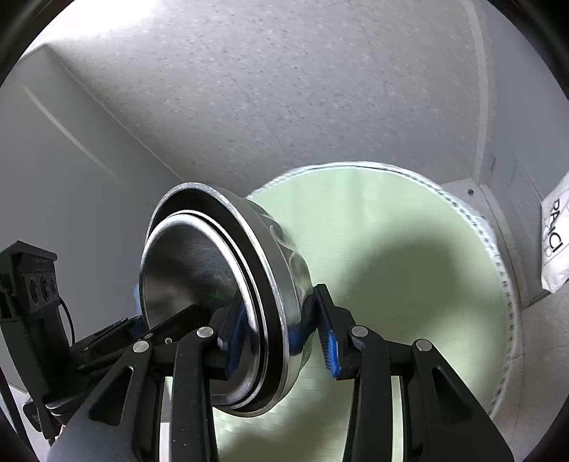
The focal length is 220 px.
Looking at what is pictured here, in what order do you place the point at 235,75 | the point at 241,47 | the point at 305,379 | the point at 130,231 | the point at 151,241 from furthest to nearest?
the point at 130,231
the point at 235,75
the point at 241,47
the point at 305,379
the point at 151,241

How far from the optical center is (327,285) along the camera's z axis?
0.278 metres

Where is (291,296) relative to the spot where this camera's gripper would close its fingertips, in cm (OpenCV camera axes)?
(0.4, -0.9, -3.4)

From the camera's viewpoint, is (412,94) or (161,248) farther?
(412,94)

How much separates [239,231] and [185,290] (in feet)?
0.325

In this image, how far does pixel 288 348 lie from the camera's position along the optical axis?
8.7 cm

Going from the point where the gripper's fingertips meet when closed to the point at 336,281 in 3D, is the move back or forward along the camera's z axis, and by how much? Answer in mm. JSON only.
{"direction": "forward", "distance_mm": 146}

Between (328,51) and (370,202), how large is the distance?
775 mm

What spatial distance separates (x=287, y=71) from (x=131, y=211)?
3.326 ft

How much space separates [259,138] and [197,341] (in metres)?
1.136

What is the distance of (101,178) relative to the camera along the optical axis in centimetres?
81.4

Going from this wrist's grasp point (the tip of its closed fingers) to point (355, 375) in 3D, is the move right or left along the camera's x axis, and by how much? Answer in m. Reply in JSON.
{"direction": "right", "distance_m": 0.027}

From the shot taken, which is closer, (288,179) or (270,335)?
(270,335)

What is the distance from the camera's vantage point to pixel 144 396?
4.6 centimetres

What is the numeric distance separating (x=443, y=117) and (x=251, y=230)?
1253mm

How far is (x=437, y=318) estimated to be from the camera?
0.183 metres

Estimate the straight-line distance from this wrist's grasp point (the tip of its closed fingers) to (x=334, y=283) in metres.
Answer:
0.165

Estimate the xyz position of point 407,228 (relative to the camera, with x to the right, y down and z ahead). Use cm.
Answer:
(17.1, -0.9, 25.6)

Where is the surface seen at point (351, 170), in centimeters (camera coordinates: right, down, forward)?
(12.2, -11.0, 34.7)

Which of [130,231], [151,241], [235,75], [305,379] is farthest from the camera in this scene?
[130,231]

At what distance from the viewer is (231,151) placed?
45.37 inches

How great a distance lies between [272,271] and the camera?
9.3 cm

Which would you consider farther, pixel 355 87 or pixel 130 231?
pixel 130 231

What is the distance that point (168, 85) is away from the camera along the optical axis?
2.556ft

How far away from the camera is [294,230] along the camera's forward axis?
1.150ft

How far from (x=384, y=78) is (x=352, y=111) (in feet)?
0.776

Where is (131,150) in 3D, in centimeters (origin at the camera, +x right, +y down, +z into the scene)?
(-85.7, -49.1, 99.2)
